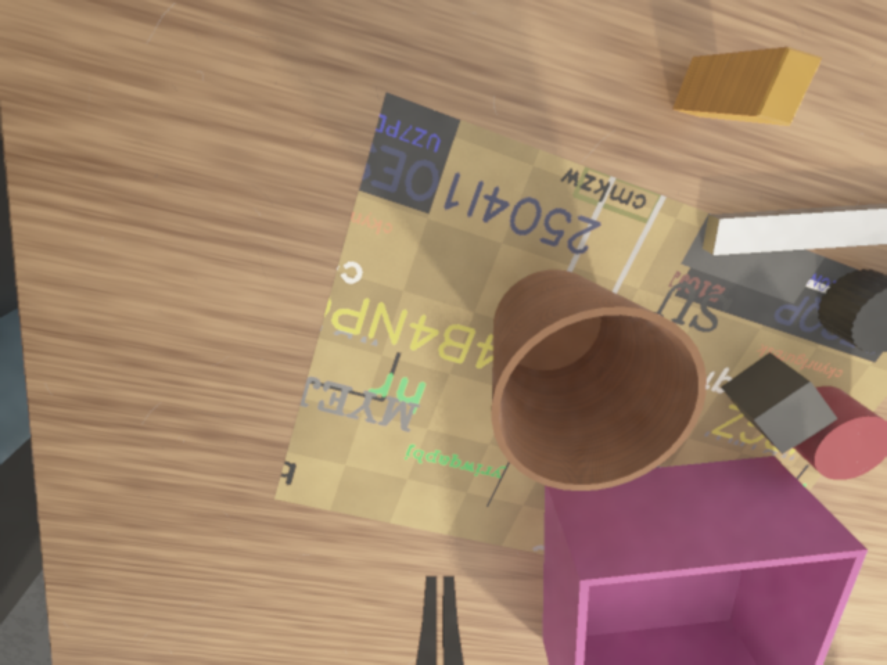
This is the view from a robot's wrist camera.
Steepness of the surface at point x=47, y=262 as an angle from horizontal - 0 degrees
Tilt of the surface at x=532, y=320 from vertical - 9 degrees
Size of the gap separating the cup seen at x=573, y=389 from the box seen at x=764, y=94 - 7.2 centimetres
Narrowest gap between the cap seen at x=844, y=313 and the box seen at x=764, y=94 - 12.0 centimetres
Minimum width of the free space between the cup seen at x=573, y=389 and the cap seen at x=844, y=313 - 11.0 centimetres
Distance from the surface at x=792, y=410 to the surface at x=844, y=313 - 5.4 centimetres
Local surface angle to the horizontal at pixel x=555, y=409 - 80 degrees
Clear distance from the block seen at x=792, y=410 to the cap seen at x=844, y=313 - 2.8 centimetres
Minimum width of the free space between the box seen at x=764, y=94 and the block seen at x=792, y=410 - 13.7 centimetres
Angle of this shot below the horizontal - 64 degrees
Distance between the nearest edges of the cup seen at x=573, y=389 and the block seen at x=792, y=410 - 7.6 centimetres
